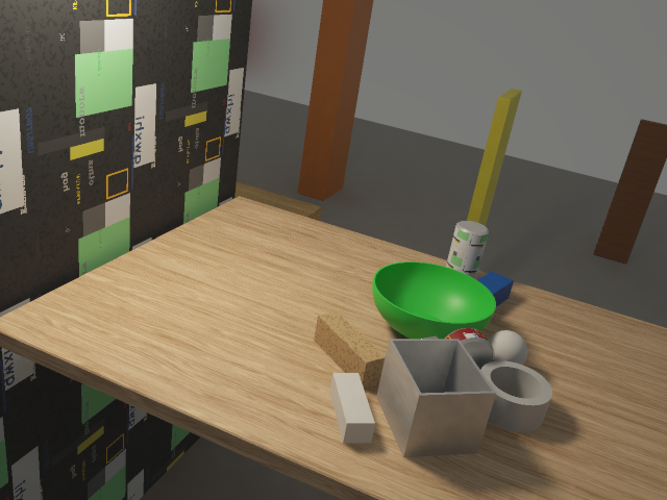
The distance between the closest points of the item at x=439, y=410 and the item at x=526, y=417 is 4 cm.
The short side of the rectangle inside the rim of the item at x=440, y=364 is 10 cm.
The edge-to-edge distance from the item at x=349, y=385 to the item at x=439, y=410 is 3 cm.
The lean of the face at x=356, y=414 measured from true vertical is 90 deg.
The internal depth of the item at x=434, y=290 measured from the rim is 8 cm.
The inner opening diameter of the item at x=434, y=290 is 20 cm.
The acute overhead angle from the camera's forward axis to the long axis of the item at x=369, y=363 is 36 deg.
